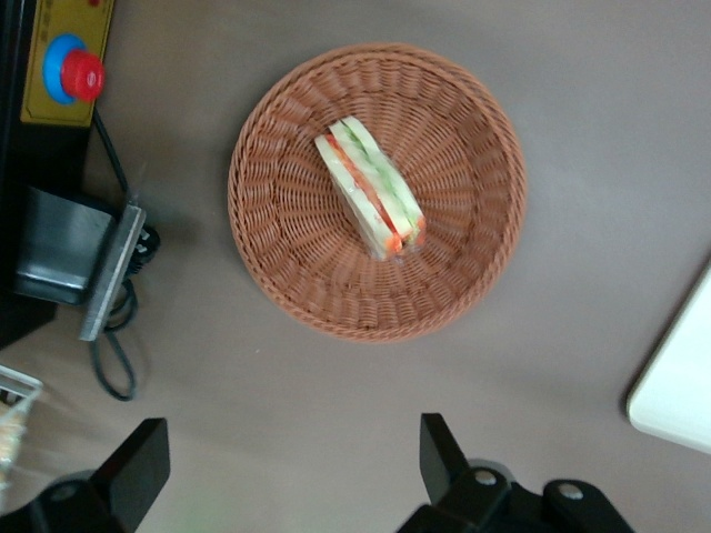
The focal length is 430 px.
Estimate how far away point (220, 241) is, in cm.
49.2
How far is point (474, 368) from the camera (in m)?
0.541
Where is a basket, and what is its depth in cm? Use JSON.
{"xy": [471, 239], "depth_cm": 47.1}
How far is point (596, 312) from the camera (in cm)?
52.2
